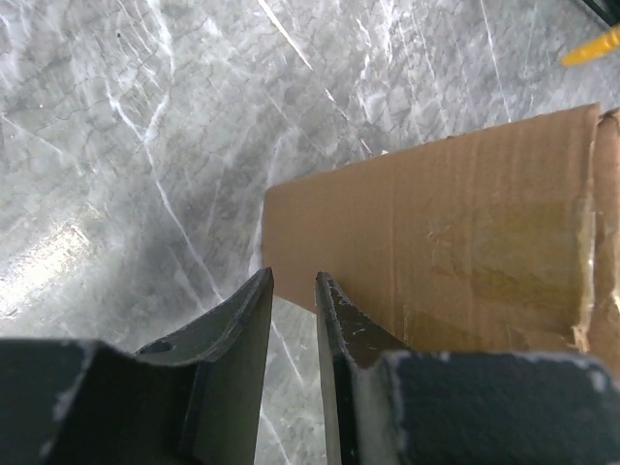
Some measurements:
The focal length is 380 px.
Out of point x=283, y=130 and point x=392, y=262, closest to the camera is point x=392, y=262.
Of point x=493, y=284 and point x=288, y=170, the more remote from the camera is point x=288, y=170.
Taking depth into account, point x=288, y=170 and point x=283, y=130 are 25 mm apart.
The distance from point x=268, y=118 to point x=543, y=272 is 188 mm.
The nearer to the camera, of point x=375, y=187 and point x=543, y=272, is point x=543, y=272.
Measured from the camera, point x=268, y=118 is 231 mm away.
